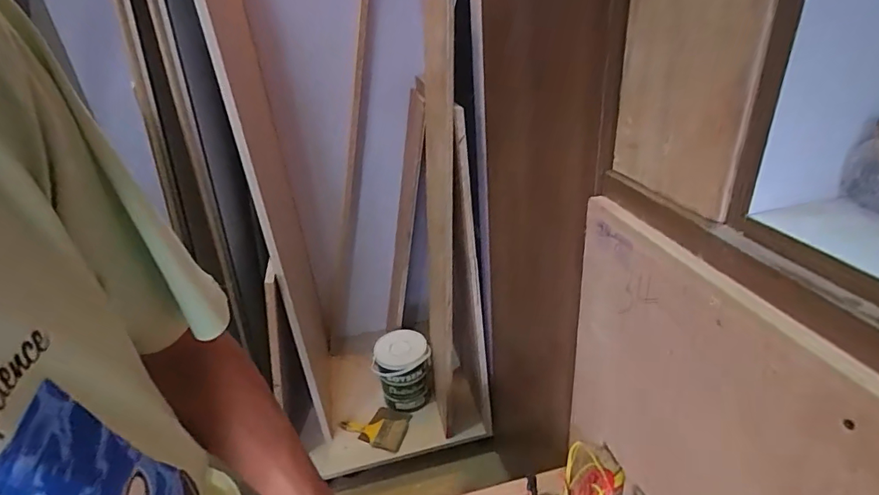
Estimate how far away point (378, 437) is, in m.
1.453
